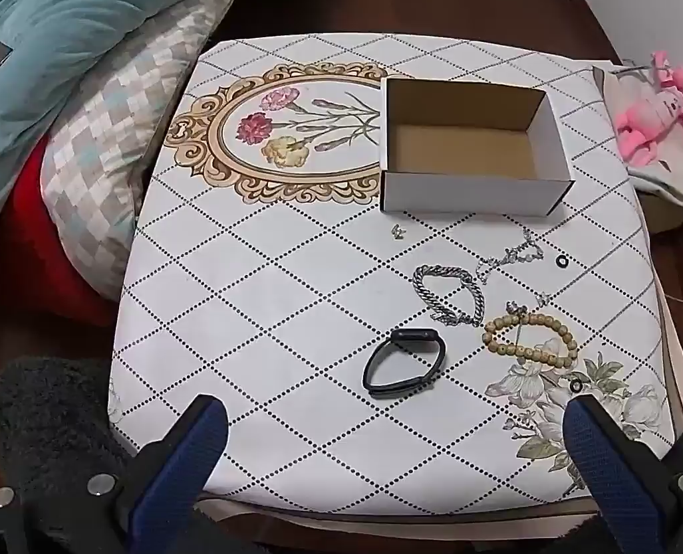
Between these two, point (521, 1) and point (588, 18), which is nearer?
point (588, 18)

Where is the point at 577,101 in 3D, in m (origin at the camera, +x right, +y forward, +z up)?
(0.302, 0.435, 0.235)

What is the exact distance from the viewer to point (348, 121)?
438 mm

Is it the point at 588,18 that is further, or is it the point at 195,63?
the point at 588,18

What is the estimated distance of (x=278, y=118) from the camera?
446 mm

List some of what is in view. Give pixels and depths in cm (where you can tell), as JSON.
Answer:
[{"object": "black band watch", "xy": [403, 360]}, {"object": "open white cardboard box", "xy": [473, 145], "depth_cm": 41.4}, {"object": "tiny silver earring", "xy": [398, 230], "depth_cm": 38.8}, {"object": "small black ring", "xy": [560, 262]}, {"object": "thick silver chain bracelet", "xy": [448, 293]}, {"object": "thin silver chain necklace", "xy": [513, 252]}]

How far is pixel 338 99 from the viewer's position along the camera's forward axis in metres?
0.450

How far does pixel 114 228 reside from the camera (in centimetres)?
43.5

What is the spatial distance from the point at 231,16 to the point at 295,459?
4.576 feet

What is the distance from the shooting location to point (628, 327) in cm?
33.5

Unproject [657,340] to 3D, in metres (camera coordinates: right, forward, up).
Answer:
(0.324, 0.328, -0.067)

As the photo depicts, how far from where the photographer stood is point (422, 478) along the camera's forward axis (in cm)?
31.0

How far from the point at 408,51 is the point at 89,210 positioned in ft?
1.461

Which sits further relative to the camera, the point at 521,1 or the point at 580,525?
the point at 521,1

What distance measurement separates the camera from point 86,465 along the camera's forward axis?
0.880 ft

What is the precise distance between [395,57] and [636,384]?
0.477 m

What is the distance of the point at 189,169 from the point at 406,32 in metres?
0.984

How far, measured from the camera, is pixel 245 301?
37.4 centimetres
